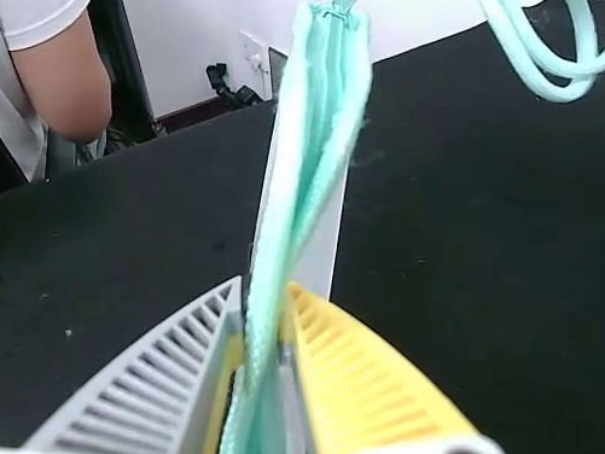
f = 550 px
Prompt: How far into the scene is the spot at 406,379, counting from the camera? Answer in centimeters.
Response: 9.7 centimeters

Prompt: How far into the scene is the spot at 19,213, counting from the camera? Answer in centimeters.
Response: 38.8 centimeters

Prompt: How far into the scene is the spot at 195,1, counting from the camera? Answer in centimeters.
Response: 139.0 centimeters

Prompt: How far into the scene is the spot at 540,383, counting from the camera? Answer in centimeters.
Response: 28.3 centimeters

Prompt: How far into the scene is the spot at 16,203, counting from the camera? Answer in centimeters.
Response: 39.6 centimeters

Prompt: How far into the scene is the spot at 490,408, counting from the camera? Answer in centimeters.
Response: 27.5 centimeters

